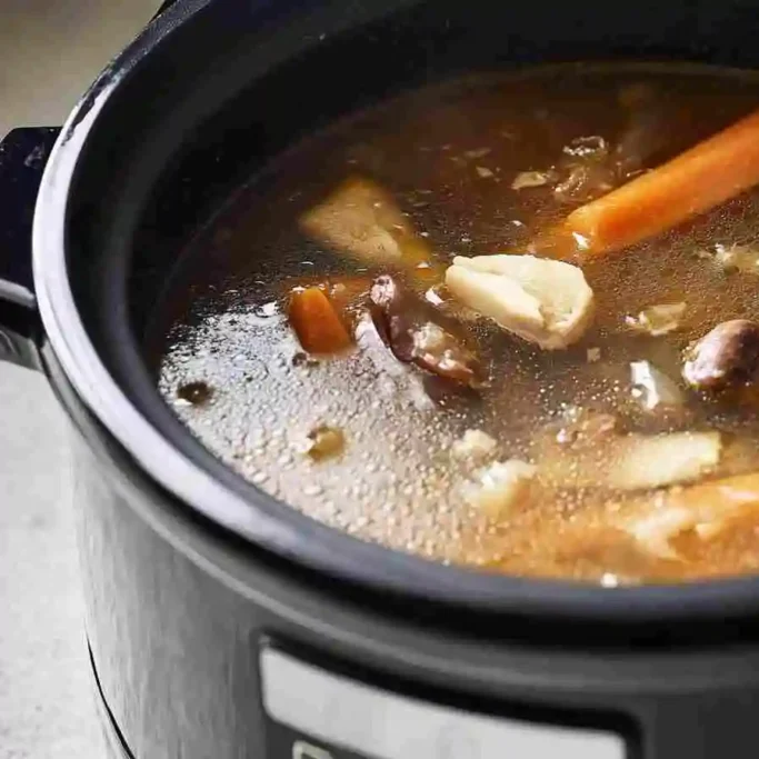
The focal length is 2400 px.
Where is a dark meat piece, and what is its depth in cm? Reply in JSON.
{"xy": [422, 333], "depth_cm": 62.6}
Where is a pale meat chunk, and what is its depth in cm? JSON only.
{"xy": [526, 296], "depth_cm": 64.0}
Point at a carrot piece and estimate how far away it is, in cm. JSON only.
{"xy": [703, 176], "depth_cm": 68.8}
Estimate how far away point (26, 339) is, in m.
0.567
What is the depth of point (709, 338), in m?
0.631
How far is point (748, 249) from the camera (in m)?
0.671
